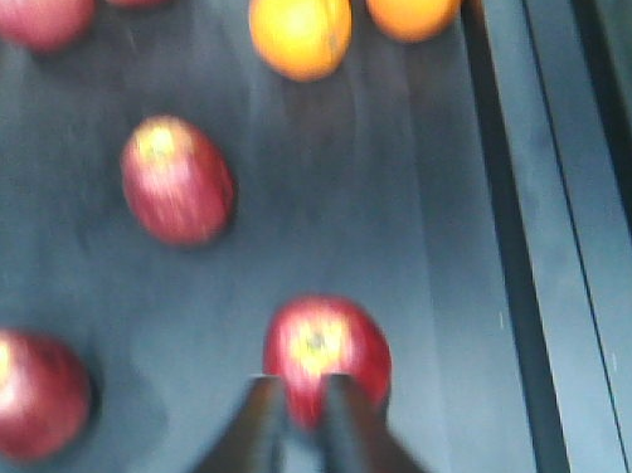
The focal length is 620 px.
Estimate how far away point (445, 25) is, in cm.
46.9
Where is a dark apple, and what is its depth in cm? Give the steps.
Pixel: (19, 393)
Edge pixels: (7, 456), (31, 333)
Span in pixels = √((31 − 7)² + (456 − 333)²) = 125 px
Physical span ≈ 7.1 cm
Distance from the camera = focal length × physical span / span in pixels = 620 × 7.1 / 125 = 35.2 cm
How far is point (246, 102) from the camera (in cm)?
48.3
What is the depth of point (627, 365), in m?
0.302
